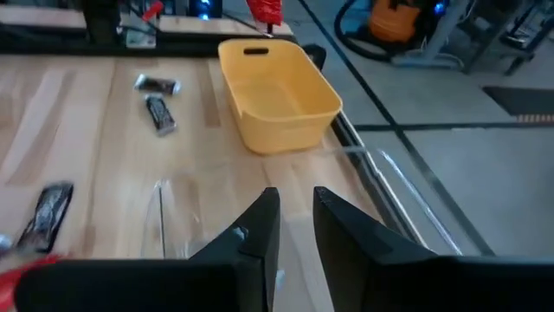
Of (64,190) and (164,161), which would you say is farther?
(164,161)

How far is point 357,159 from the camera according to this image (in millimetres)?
429

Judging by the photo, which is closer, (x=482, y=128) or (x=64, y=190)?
(x=64, y=190)

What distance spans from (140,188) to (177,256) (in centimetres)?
10.1

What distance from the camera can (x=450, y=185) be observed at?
1.633m

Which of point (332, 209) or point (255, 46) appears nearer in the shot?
point (332, 209)

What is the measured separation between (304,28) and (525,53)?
223.0 centimetres

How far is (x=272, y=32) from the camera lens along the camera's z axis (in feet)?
2.166

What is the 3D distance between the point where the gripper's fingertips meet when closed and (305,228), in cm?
24.3

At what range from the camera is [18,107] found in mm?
393

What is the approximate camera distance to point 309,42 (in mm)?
2610

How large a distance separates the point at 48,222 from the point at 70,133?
0.144 m

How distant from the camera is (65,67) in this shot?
18.56 inches

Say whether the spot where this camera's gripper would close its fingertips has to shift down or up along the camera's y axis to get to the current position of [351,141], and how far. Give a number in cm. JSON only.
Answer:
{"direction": "up", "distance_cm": 3.9}

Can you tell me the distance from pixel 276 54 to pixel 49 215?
39.8 cm

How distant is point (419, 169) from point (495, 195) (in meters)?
0.462

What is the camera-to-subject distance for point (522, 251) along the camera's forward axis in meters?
1.395

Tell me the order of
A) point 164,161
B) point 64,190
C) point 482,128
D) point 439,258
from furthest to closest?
point 482,128 → point 164,161 → point 64,190 → point 439,258

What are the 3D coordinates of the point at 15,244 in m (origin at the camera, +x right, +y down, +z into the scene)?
(-0.254, 0.087, 0.272)

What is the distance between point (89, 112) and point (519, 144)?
263.0cm

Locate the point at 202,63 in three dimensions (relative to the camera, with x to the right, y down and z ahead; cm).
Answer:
(-14.5, -17.7, 54.6)

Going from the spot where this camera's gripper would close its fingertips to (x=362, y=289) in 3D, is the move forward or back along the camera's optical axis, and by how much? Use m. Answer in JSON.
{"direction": "back", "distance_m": 0.045}

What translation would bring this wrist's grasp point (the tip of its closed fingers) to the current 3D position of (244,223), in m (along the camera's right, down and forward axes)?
(-0.019, 0.000, -0.034)

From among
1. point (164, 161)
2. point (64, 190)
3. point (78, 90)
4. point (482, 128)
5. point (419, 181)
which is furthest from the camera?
point (482, 128)

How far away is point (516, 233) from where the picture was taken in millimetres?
1468

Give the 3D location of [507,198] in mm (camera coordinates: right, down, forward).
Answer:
(1353, 258, 1636)

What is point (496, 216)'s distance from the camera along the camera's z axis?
153.0 centimetres
